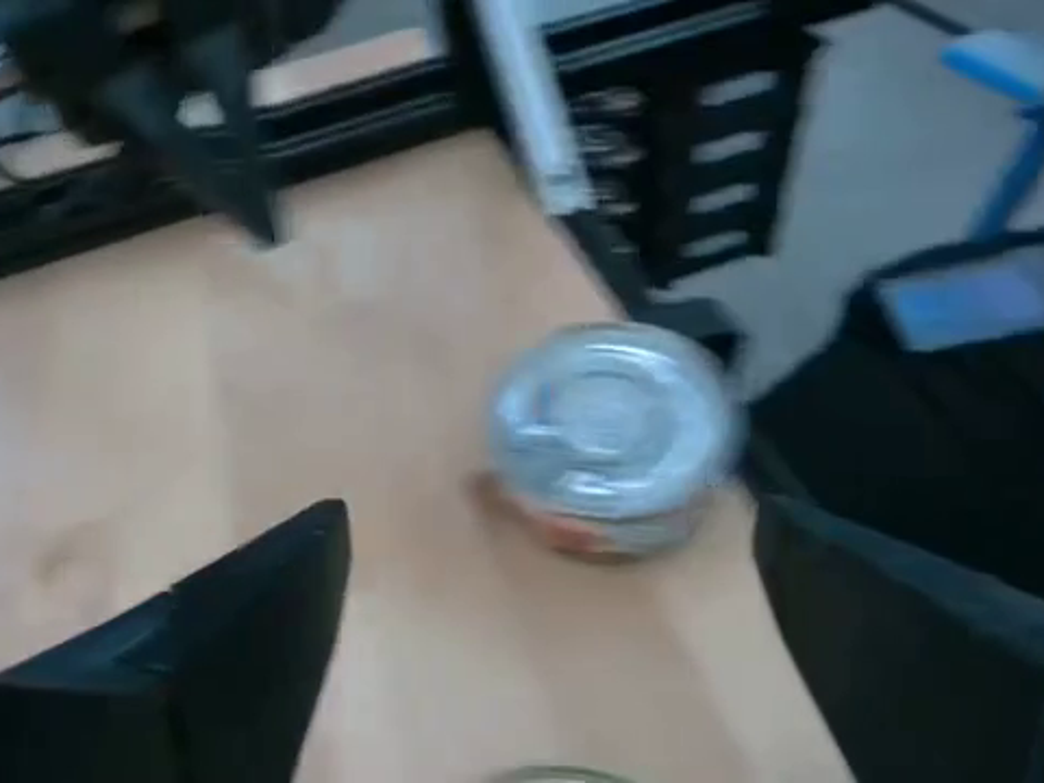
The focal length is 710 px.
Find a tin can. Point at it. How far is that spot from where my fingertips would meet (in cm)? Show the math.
Where the fingertips would meet: at (552, 522), depth ≈ 11.0 cm
Tin can: at (618, 423), depth ≈ 24.2 cm
Ahead = object depth - fingertip depth = 24.2 - 11.0 = 13.2 cm
Right of the fingertips ≈ 3.5 cm
Down from the fingertips ≈ -1.1 cm
Straight-line distance = √(ahead² + right² + down²) = √(13.2² + 3.5² + (-1.1)²) = 13.7 cm
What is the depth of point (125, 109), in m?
0.194
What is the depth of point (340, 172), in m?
0.430
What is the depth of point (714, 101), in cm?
46.7
